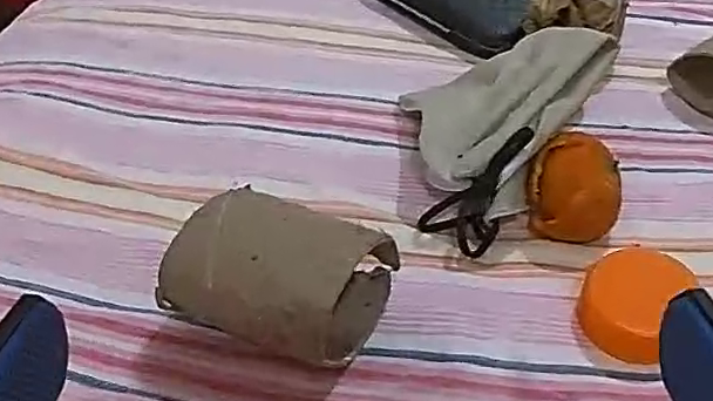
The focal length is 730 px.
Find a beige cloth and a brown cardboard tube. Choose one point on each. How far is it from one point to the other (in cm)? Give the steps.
Beige cloth: pixel (537, 86), depth ≈ 25.6 cm
Brown cardboard tube: pixel (297, 281), depth ≈ 18.5 cm
Offset in the image plane ≈ 9.6 cm
Depth offset = 25.6 − 18.5 = 7.1 cm
Straight-line distance = √(offset in the image plane² + depth offset²) = √(9.6² + 7.1²) = 11.9 cm
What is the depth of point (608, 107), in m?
0.315
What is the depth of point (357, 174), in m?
0.276
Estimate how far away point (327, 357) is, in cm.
18.5
